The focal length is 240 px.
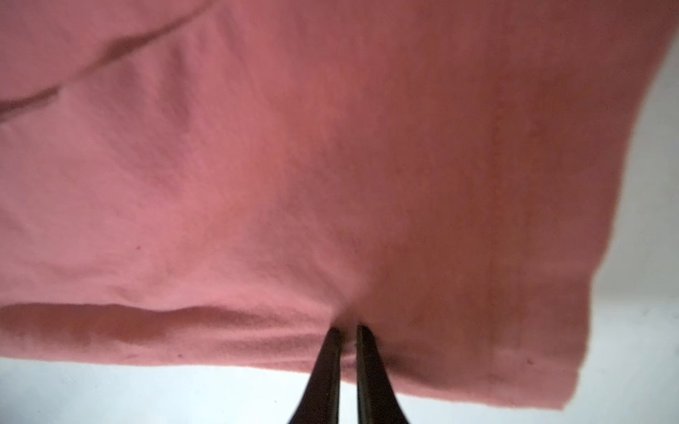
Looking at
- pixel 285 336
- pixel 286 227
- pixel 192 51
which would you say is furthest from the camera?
pixel 285 336

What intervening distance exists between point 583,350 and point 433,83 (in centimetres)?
9.6

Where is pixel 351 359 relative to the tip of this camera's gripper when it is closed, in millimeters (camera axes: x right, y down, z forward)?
(3, 11, 7)

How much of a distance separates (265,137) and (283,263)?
0.044 meters

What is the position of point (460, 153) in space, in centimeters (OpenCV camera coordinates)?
(3.3, -1.4, 6.9)

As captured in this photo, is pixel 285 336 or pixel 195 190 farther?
pixel 285 336

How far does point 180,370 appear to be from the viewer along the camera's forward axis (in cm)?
13.1

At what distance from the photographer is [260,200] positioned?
0.078 meters

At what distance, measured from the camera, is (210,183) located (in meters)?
0.075

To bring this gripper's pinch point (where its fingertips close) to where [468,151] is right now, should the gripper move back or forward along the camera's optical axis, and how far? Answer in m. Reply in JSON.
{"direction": "back", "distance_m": 0.026}

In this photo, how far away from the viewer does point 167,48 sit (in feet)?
0.198

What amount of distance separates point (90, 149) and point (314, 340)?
3.97 inches

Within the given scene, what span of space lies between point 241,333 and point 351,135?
0.317ft

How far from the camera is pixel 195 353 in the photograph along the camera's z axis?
0.380 feet

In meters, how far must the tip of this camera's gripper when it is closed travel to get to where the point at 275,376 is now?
0.052

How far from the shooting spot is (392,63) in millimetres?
61

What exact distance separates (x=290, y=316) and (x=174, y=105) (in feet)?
0.267

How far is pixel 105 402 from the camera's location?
0.174 m

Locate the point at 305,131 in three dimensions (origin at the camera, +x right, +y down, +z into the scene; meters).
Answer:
(-0.012, -0.021, 0.068)

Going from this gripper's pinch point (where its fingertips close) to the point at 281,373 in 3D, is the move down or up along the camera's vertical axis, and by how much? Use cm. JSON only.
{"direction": "down", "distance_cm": 2.7}

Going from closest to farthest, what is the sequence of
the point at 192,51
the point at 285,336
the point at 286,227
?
the point at 192,51
the point at 286,227
the point at 285,336

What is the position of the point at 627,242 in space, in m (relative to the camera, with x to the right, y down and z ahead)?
(0.077, 0.009, 0.065)

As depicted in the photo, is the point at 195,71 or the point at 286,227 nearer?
the point at 195,71

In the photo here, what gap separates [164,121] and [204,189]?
0.021 m

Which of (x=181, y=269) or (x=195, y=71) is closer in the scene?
(x=195, y=71)

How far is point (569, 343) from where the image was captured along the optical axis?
0.079 m

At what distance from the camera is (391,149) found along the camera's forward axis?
7.1 cm
